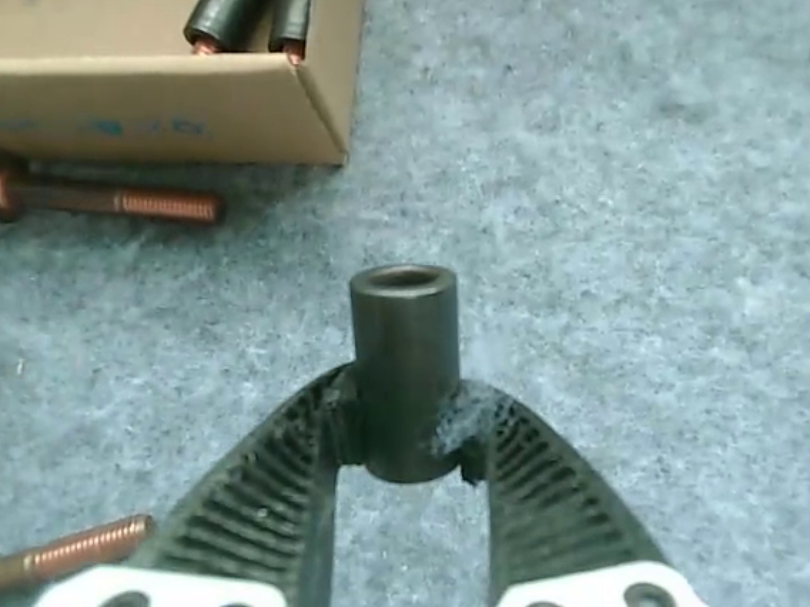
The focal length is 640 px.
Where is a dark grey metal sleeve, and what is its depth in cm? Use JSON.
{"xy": [402, 304], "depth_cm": 10.6}
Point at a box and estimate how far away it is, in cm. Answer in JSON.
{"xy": [91, 76], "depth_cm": 15.1}
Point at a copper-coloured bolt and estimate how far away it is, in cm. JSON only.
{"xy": [111, 542], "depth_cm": 16.4}
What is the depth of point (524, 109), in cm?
19.3
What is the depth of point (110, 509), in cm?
17.2
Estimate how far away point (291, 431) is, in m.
0.103
